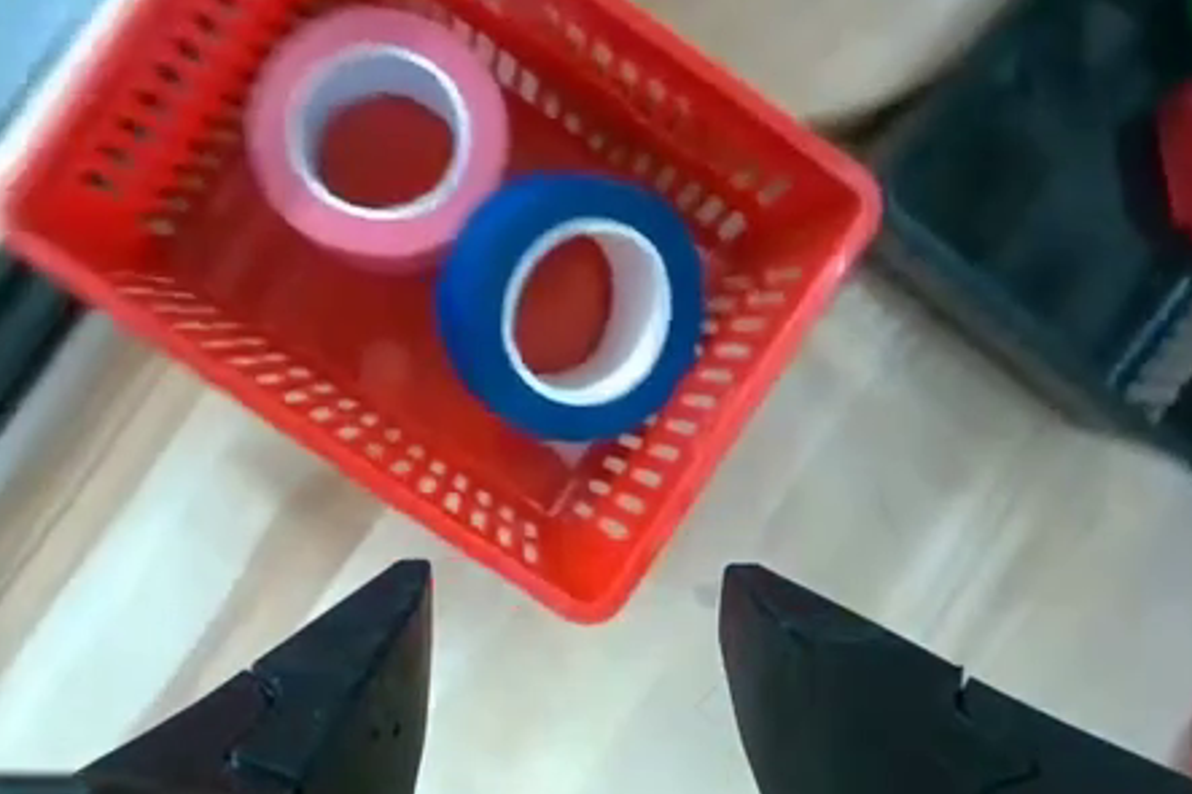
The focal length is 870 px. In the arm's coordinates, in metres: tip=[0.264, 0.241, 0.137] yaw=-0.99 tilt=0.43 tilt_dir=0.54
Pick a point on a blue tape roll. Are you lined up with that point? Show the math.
Blue tape roll: at (593, 402)
Where the gripper would land: (551, 589)
Error right in the picture ≈ 0.012 m
Error up in the picture ≈ 0.044 m
Picture right, in the arm's axes = (cos(yaw), sin(yaw)) = (cos(-0.99), sin(-0.99)) = (0.549, -0.836)
Picture up, in the arm's axes = (-sin(yaw), cos(yaw)) = (0.836, 0.549)
Move = error right · picture right + error up · picture up = 0.012 · (0.549, -0.836) + 0.044 · (0.836, 0.549) = (0.043, 0.014) m
Target = tip + move = (0.264, 0.241) + (0.043, 0.014) = (0.307, 0.255) m
Length of the move = √(0.043² + 0.014²) = 0.045 m
Lined up (within 0.02 m)? 0.045 ≥ 0.02, so no
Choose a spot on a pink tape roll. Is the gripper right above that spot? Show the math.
Pink tape roll: at (372, 52)
Where the gripper would land: (551, 589)
Error right in the picture ≈ -0.040 m
Error up in the picture ≈ 0.128 m
Picture right, in the arm's axes = (cos(yaw), sin(yaw)) = (cos(-0.99), sin(-0.99)) = (0.549, -0.836)
Picture up, in the arm's axes = (-sin(yaw), cos(yaw)) = (0.836, 0.549)
Move = error right · picture right + error up · picture up = -0.040 · (0.549, -0.836) + 0.128 · (0.836, 0.549) = (0.085, 0.104) m
Target = tip + move = (0.264, 0.241) + (0.085, 0.104) = (0.349, 0.345) m
Length of the move = √(0.085² + 0.104²) = 0.134 m
Lined up (within 0.02 m)? 0.134 ≥ 0.02, so no
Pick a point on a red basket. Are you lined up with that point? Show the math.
Red basket: at (138, 219)
Where the gripper would land: (551, 589)
Error right in the picture ≈ -0.098 m
Error up in the picture ≈ 0.089 m
Picture right, in the arm's axes = (cos(yaw), sin(yaw)) = (cos(-0.99), sin(-0.99)) = (0.549, -0.836)
Picture up, in the arm's axes = (-sin(yaw), cos(yaw)) = (0.836, 0.549)
Move = error right · picture right + error up · picture up = -0.098 · (0.549, -0.836) + 0.089 · (0.836, 0.549) = (0.021, 0.131) m
Target = tip + move = (0.264, 0.241) + (0.021, 0.131) = (0.285, 0.372) m
Length of the move = √(0.021² + 0.131²) = 0.133 m
Lined up (within 0.02 m)? 0.133 ≥ 0.02, so no
